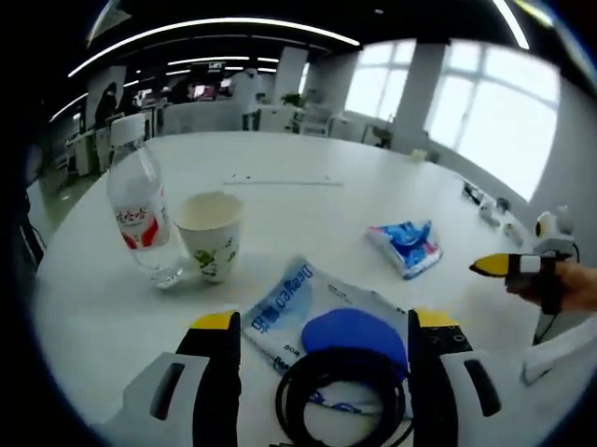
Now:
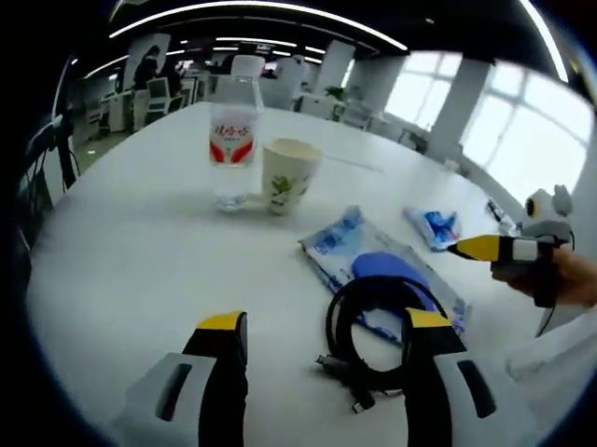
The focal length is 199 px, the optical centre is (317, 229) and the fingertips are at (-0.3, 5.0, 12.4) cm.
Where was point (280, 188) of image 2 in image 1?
[203, 261]
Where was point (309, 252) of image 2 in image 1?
[246, 333]
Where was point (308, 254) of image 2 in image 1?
[246, 335]
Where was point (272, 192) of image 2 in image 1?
[199, 264]
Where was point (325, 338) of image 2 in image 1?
[278, 423]
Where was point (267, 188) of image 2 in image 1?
[194, 259]
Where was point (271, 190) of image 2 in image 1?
[197, 262]
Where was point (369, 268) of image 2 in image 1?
[322, 338]
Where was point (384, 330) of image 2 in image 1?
[346, 405]
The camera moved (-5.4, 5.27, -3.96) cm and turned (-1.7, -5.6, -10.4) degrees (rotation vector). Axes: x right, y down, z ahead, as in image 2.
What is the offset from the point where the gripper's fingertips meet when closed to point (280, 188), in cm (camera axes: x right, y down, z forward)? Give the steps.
Same point in image 1: (203, 261)
Lens distortion: too large to triangulate
Depth ≈ 21.8 cm
Right of the camera ≈ -4.2 cm
Down from the camera ≈ -4.6 cm
From the fingertips = (right, down, depth) − fingertips = (-4.2, -4.6, 21.8) − (-0.3, 5.0, 12.4) = (-3.9, -9.6, 9.4) cm
Between the fingers? no
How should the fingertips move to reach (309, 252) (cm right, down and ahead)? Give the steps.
Same point in image 1: (246, 333)
Lens distortion: too large to triangulate
Depth ≈ 19.9 cm
Right of the camera = (x − centre x) × depth ÷ focal length = (309 − 317) × 19.9 ÷ 199 = -0.8 cm
Down from the camera = (y − centre y) × depth ÷ focal length = (252 − 229) × 19.9 ÷ 199 = 2.3 cm
From the fingertips = (right, down, depth) − fingertips = (-0.8, 2.3, 19.9) − (-0.3, 5.0, 12.4) = (-0.5, -2.7, 7.5) cm
Between the fingers? no
